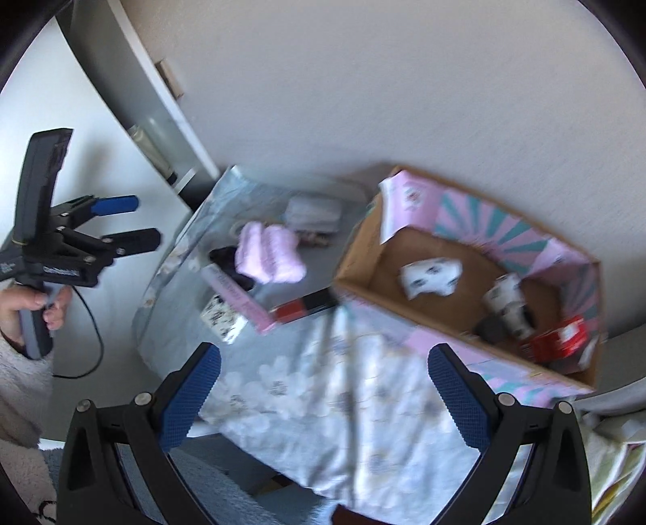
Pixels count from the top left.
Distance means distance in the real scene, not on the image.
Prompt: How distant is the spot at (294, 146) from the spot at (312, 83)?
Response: 11.4 cm

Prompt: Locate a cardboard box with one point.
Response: (464, 282)

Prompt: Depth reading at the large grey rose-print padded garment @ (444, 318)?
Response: no large grey rose-print padded garment in this image

